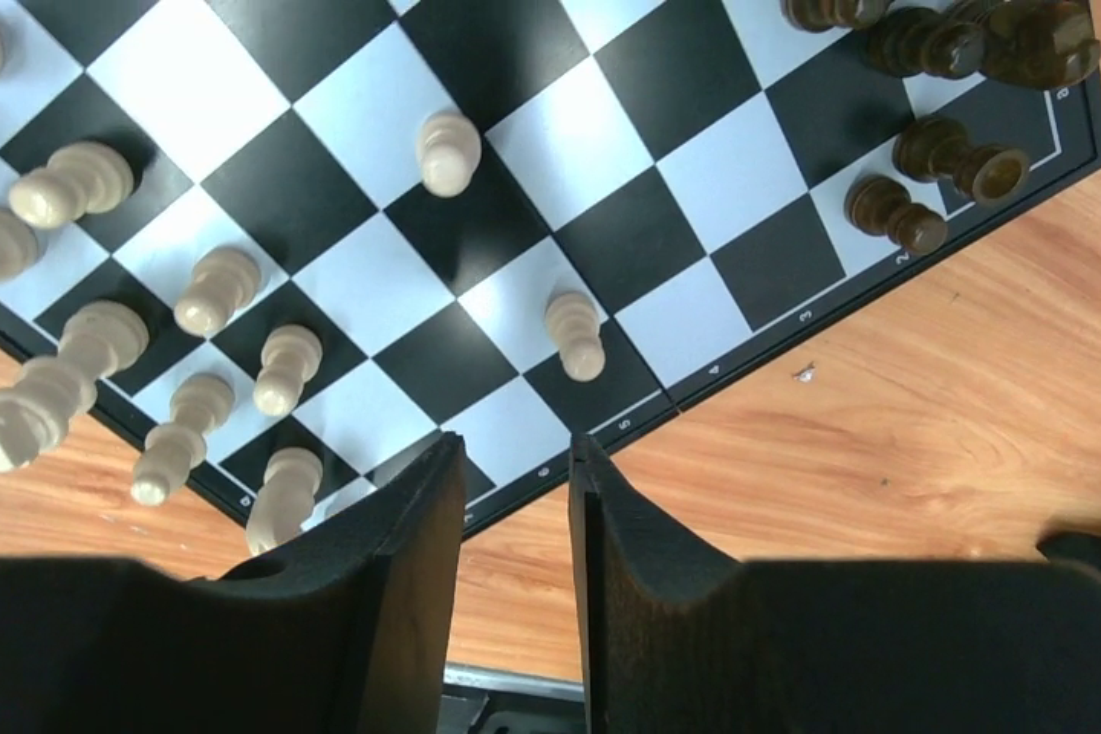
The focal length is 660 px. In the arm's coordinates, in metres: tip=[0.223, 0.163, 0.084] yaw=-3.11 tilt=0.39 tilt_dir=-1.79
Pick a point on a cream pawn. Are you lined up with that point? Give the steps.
Cream pawn: pixel (577, 334)
Where the gripper would land: (505, 347)
Offset right in the image ≈ 0.018 m
Offset up in the image ≈ 0.012 m
Image right, in the arm's axes = (cos(yaw), sin(yaw)) = (cos(-3.11), sin(-3.11)) = (-1.000, -0.032)
Image up, in the arm's axes = (-sin(yaw), cos(yaw)) = (0.032, -1.000)
Move = offset right × image right + offset up × image up = 0.018 × (-1.000, -0.032) + 0.012 × (0.032, -1.000) = (-0.018, -0.013) m
New position = tip + move = (0.223, 0.163) + (-0.018, -0.013) = (0.205, 0.150) m
Length of the move = √((-0.018)² + (-0.013)²) = 0.022 m
Lined up (within 0.02 m)? 0.022 ≥ 0.02, so no
